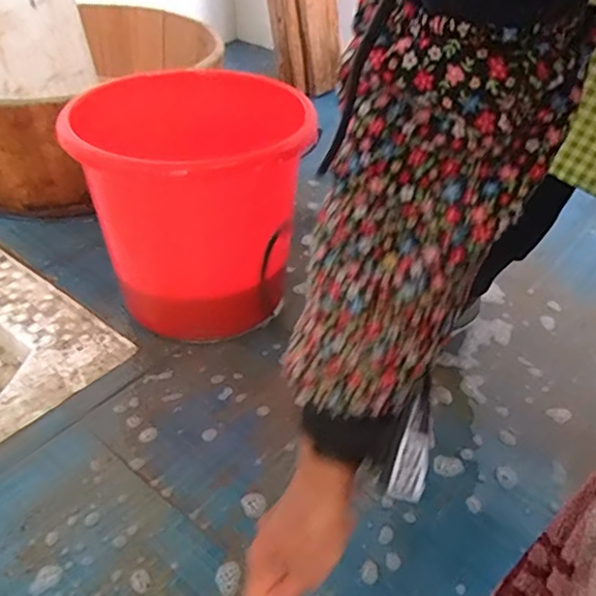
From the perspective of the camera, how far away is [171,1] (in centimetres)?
150.4

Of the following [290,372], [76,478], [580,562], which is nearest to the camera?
[580,562]

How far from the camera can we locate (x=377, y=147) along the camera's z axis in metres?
0.29

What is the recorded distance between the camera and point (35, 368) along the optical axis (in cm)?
71.1

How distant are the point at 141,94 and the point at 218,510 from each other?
0.51 m

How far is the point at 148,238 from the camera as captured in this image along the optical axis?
2.216ft

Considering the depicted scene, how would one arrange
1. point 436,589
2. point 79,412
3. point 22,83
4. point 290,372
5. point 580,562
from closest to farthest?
point 580,562 → point 290,372 → point 436,589 → point 79,412 → point 22,83

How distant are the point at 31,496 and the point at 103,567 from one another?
0.11 m

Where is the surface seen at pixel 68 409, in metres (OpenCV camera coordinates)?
(-0.264, 0.129, 0.664)

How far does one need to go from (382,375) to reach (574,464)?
0.41 metres

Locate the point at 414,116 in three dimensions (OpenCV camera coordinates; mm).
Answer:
(56, -87, 277)

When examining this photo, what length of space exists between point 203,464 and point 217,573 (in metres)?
0.12

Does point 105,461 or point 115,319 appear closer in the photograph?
point 105,461

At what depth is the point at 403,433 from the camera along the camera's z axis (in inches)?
14.98

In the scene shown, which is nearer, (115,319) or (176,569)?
(176,569)

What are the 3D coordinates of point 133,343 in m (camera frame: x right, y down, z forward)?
(-0.214, 0.060, 0.749)

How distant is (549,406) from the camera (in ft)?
2.28

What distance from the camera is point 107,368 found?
719 millimetres

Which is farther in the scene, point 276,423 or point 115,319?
point 115,319

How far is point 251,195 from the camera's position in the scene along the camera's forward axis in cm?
60.7

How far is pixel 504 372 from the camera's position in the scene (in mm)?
733

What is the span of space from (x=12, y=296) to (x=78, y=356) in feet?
0.57

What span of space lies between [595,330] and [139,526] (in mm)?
639
